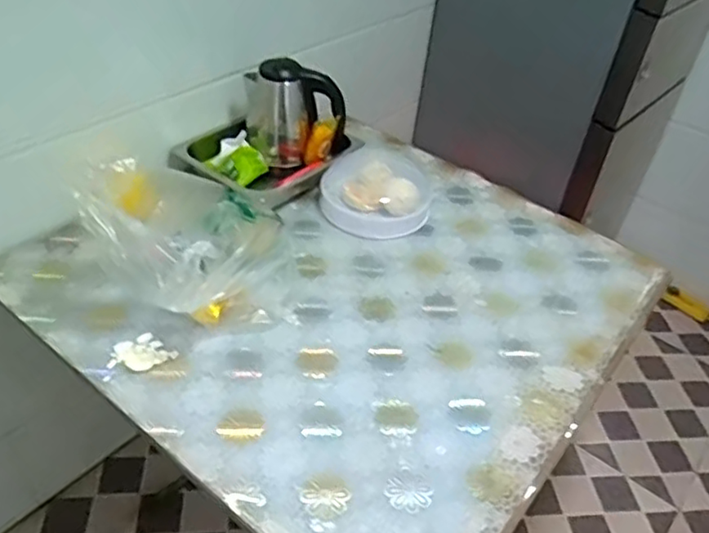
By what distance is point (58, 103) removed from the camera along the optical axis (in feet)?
7.827

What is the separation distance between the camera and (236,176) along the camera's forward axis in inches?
51.44

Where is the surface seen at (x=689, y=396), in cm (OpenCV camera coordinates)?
(108.7, 42.0, 204.7)

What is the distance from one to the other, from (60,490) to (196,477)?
37.66 inches

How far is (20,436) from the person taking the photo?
1.522m

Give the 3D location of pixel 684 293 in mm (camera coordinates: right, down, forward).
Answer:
(1220, 101, 2336)

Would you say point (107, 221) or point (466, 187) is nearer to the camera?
point (107, 221)

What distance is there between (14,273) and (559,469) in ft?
4.702

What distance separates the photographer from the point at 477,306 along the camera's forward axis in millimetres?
1109

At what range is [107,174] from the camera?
879 millimetres

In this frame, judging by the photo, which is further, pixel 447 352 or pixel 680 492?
pixel 680 492

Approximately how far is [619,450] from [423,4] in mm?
1443

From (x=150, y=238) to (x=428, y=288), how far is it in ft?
1.591

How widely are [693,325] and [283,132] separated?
5.756ft

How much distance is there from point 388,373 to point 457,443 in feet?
0.503

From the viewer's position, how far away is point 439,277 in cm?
115.3

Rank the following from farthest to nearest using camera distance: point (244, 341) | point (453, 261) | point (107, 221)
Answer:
point (453, 261)
point (244, 341)
point (107, 221)

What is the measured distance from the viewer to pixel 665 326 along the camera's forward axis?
2.300m

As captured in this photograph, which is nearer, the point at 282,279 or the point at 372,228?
the point at 282,279

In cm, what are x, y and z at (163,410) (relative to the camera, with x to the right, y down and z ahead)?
(-26.9, 20.3, 89.1)

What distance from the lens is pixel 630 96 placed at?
5.097 feet

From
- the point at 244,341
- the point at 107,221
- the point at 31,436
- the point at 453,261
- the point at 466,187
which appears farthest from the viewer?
the point at 31,436

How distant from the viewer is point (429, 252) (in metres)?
1.208
